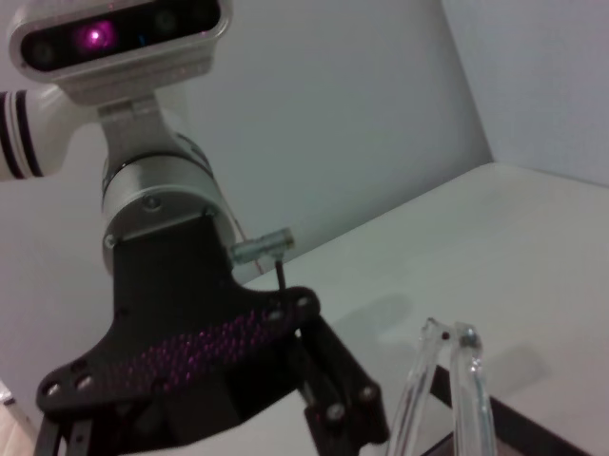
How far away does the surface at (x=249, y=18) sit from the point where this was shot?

0.625 m

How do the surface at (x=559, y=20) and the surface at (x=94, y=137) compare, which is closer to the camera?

the surface at (x=559, y=20)

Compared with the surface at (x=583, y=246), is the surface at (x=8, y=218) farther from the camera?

yes

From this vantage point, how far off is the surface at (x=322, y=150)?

0.693 m

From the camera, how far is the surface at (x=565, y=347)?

0.411 m

